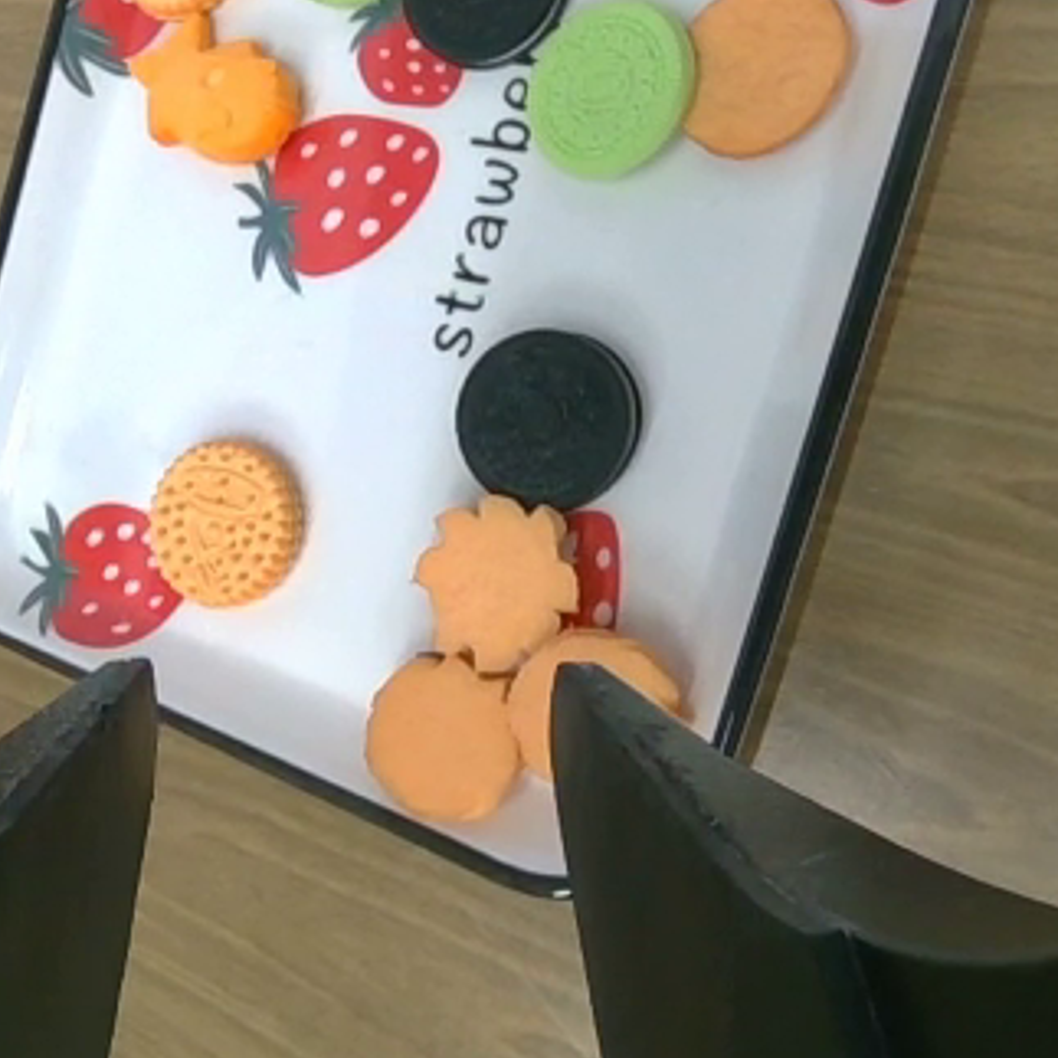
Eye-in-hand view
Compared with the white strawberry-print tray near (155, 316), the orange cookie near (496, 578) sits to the right in the photo.
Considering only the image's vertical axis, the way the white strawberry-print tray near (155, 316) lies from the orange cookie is up.
